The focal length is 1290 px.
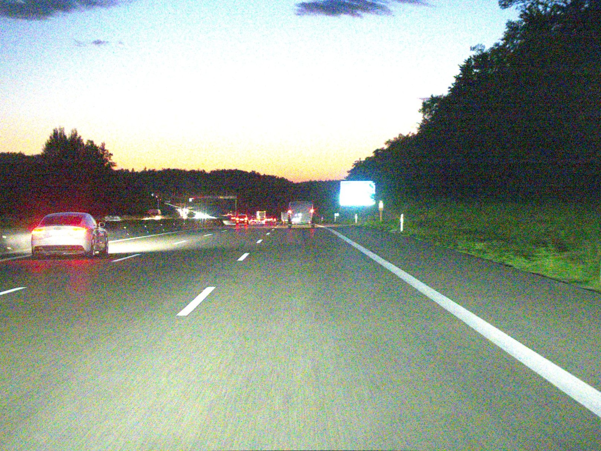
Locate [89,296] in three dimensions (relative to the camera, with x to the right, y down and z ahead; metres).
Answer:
(-3.47, 1.16, 21.22)

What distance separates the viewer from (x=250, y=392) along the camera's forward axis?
414 inches

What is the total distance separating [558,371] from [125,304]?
8.91 meters

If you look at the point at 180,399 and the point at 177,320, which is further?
the point at 177,320

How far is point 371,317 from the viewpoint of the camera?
57.9ft

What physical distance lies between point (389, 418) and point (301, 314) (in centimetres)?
876

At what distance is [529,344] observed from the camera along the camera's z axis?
14486 millimetres

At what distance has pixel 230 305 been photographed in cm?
1943

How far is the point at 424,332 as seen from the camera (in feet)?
51.5

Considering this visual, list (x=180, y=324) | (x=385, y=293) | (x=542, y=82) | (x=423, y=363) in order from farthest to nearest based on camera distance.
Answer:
(x=542, y=82) > (x=385, y=293) > (x=180, y=324) > (x=423, y=363)

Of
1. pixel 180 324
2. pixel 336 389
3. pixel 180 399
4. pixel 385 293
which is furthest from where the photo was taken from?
pixel 385 293

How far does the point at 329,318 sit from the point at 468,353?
4.17 m

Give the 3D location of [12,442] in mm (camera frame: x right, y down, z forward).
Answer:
(-1846, 1383, 8282)

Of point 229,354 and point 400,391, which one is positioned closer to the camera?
point 400,391

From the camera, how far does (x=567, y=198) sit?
55.0 metres

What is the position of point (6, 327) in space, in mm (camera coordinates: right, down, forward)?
(-3636, 1250, 15969)

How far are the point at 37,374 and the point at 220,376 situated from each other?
5.39 feet

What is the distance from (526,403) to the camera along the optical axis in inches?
396

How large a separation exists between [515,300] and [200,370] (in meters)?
10.0

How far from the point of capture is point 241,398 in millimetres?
10176

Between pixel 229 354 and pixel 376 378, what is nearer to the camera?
pixel 376 378

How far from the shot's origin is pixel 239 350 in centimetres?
1359

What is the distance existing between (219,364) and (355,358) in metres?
1.41
